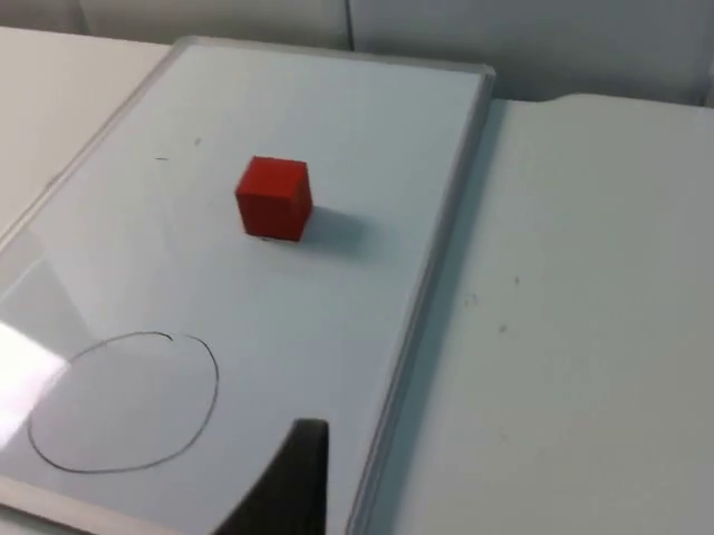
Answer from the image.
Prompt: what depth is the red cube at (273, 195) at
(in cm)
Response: 56.3 centimeters

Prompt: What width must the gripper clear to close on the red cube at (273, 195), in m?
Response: 0.070 meters

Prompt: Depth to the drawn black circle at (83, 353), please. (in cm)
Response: 52.9 centimeters

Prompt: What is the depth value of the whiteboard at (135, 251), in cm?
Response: 60.3 centimeters

